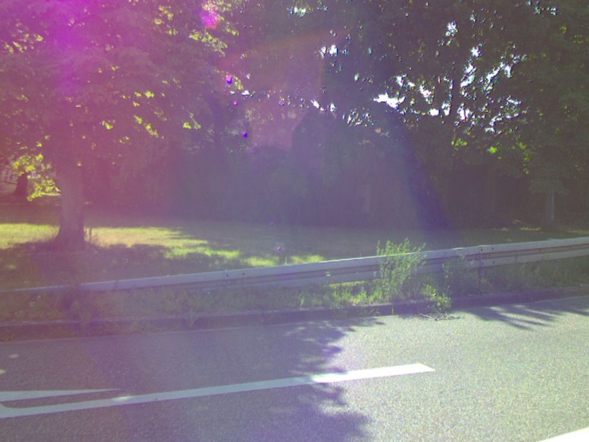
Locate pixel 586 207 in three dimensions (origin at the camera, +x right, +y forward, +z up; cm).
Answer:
(1153, 2561, 54)

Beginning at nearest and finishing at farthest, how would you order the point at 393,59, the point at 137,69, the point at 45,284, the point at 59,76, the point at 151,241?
the point at 45,284 < the point at 137,69 < the point at 59,76 < the point at 151,241 < the point at 393,59

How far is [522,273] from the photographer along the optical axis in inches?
372

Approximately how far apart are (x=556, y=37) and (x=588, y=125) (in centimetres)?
258

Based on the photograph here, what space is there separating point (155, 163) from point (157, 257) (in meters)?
12.3

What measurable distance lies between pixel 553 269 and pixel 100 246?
7884 mm

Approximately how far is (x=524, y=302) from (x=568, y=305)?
0.54 meters

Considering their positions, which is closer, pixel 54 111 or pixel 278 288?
pixel 278 288

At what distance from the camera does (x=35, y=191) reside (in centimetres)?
1342

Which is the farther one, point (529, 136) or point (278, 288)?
point (529, 136)

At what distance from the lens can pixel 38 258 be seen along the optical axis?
402 inches

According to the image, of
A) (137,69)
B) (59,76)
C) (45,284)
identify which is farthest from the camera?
(59,76)

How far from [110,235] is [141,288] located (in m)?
7.49

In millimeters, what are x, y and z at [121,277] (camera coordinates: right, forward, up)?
(-2407, 8615, -754)

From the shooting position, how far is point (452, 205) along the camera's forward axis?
22858mm

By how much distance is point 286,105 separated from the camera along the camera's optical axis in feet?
76.2

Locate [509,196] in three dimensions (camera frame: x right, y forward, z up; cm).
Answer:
(827, 2470, 91)

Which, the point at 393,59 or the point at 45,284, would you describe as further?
the point at 393,59

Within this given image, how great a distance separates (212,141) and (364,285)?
16.6m

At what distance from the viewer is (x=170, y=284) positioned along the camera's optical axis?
785 centimetres

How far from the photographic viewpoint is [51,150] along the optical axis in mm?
10390

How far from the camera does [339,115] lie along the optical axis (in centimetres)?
1907

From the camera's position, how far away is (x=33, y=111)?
29.5 ft
